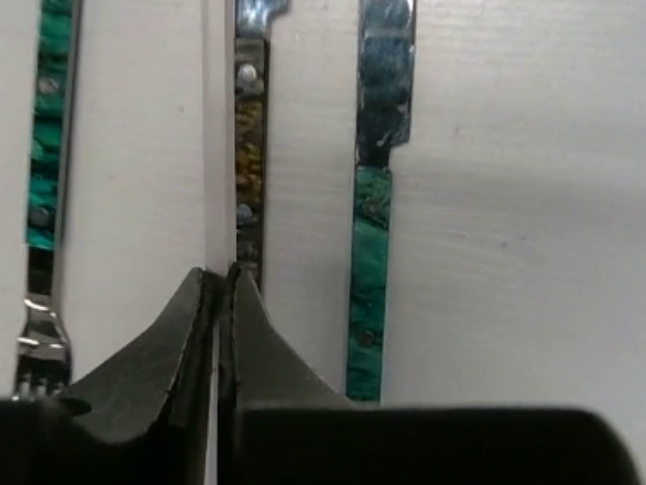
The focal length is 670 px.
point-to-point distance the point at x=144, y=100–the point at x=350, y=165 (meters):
0.075
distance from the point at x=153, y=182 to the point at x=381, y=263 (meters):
0.084
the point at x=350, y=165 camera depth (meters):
0.226
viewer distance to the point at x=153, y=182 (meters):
0.234
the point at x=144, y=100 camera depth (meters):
0.227
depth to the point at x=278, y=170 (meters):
0.229
